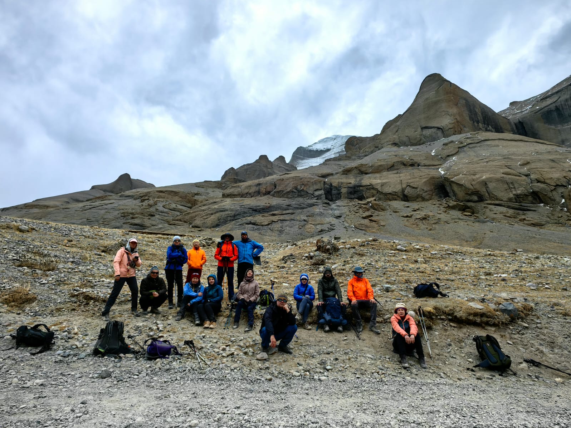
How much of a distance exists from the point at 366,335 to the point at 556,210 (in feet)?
116

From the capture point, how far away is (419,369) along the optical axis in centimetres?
641

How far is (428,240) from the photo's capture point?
89.3 ft

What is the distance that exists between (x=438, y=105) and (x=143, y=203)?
233ft

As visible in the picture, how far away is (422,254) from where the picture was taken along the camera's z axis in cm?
1776

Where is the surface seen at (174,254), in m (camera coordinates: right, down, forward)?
(-3.45, 1.27, 9.31)

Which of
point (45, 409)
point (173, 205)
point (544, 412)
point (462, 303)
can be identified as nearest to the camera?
point (45, 409)

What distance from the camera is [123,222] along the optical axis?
45.5 m

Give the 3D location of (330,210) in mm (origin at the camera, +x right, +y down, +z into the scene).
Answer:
(6241, -484, 41399)

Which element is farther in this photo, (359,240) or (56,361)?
(359,240)

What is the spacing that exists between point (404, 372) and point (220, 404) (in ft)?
12.8

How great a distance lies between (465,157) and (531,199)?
686 inches

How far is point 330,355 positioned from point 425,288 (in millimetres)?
4515

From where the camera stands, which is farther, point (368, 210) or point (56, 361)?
point (368, 210)

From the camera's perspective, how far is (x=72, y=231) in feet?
65.7

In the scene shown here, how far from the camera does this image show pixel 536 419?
4.52 metres

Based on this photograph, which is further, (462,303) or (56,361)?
(462,303)

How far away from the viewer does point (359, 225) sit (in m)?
33.4

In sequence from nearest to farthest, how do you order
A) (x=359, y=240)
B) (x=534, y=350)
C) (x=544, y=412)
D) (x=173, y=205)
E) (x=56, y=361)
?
(x=544, y=412) < (x=56, y=361) < (x=534, y=350) < (x=359, y=240) < (x=173, y=205)

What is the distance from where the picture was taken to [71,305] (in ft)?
28.4

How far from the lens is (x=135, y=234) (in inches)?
994

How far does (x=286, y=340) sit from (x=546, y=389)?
5043mm

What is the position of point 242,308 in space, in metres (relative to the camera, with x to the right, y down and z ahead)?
(-1.20, 2.64, 8.34)
